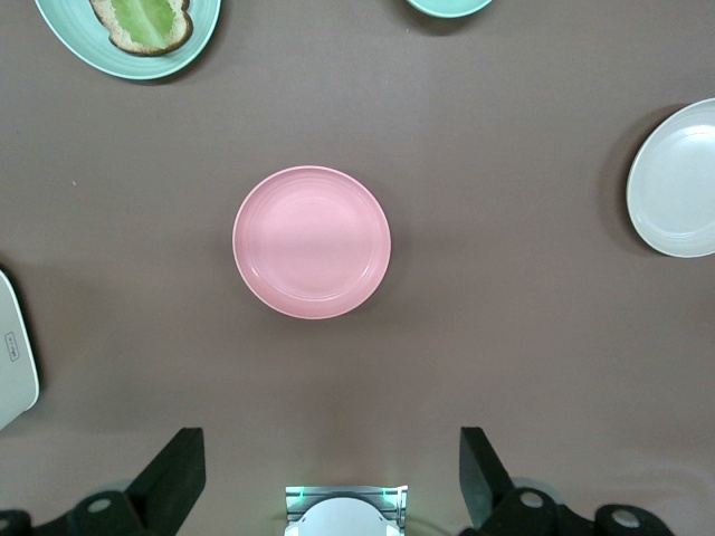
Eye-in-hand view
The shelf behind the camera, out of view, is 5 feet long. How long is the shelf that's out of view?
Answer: The shelf is 5 feet long.
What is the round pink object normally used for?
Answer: It is normally used for serving or holding food.
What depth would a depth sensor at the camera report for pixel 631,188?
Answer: Roughly 0.542 m.
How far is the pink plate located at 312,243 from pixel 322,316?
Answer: Roughly 0.097 m.
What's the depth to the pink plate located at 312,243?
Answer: Roughly 0.568 m.
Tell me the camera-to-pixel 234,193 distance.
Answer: Roughly 0.548 m.
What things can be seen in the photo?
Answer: Plates, bread with a green topping, a white object, gripper parts
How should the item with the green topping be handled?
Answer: Lift it gently from underneath and keep it level so the topping stays on.
